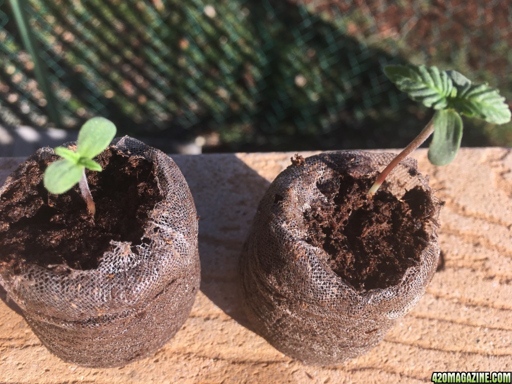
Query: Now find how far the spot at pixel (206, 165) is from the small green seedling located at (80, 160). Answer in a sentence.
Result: distance from the small green seedling located at (80, 160) to the spot at pixel (206, 165) is roughly 7.3 cm
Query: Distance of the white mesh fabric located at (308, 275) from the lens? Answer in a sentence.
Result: The depth of the white mesh fabric located at (308, 275) is 13.2 cm.
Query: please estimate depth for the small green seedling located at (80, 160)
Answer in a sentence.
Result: The camera sees the small green seedling located at (80, 160) at a depth of 11.8 cm.
